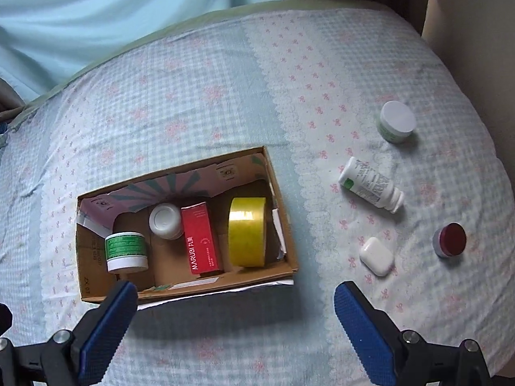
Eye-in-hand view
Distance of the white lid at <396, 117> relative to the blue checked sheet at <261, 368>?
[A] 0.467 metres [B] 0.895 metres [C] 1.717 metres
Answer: [A] 0.467 metres
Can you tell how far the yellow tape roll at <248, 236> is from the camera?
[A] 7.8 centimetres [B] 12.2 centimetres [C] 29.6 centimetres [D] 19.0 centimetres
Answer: [C] 29.6 centimetres
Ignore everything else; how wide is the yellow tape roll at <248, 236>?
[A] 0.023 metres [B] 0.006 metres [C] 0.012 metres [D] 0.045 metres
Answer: [D] 0.045 metres
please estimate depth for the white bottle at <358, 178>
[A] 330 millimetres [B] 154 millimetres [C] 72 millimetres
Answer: [A] 330 millimetres
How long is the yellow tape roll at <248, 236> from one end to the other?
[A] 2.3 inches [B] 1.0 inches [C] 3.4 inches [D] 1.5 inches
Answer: [C] 3.4 inches
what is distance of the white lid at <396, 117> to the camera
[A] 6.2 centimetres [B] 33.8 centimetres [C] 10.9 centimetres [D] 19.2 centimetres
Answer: [B] 33.8 centimetres
